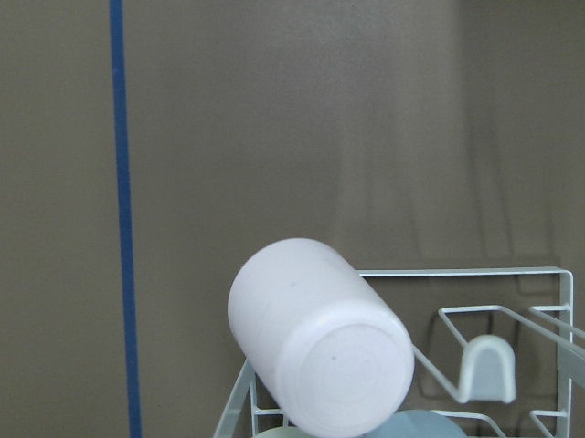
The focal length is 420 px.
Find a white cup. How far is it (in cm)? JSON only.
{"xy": [322, 339], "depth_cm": 15.7}
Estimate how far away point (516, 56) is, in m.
0.297
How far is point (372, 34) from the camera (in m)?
0.302
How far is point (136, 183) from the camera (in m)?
0.321
